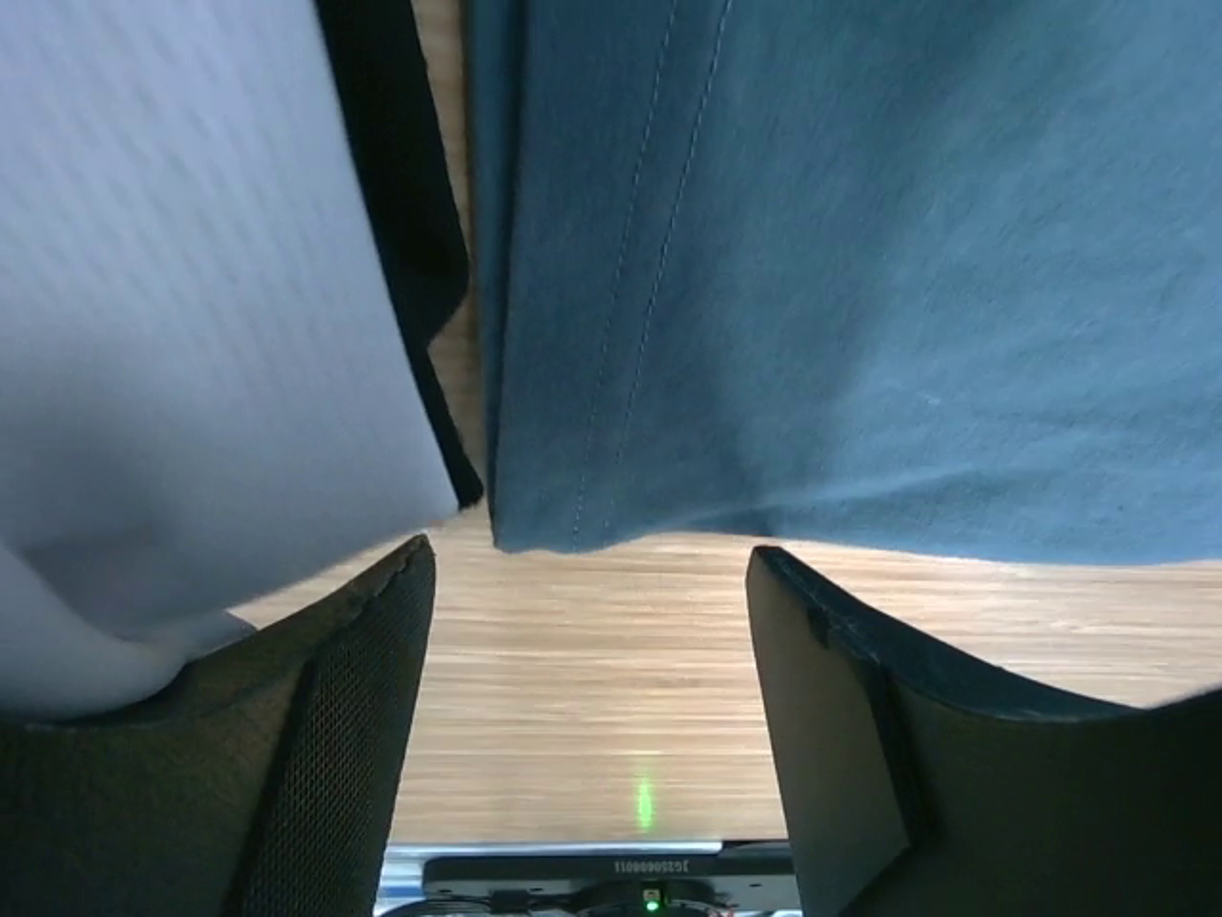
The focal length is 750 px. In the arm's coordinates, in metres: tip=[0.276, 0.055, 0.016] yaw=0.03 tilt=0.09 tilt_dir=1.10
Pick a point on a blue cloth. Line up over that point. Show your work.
Blue cloth: at (860, 272)
Where the gripper would land: (595, 534)
Offset right in the picture ≈ 0.038 m
Offset up in the picture ≈ 0.062 m
Picture right, in the arm's axes = (cos(yaw), sin(yaw)) = (cos(0.03), sin(0.03)) = (1.000, 0.030)
Picture up, in the arm's axes = (-sin(yaw), cos(yaw)) = (-0.030, 1.000)
Move = offset right × picture right + offset up × picture up = 0.038 × (1.000, 0.030) + 0.062 × (-0.030, 1.000) = (0.036, 0.063) m
Goal = tip + move = (0.276, 0.055) + (0.036, 0.063) = (0.312, 0.118) m
Distance to move = √(0.036² + 0.063²) = 0.073 m
Lined up to begin with (within 0.02 m)? 0.073 ≥ 0.02, so no
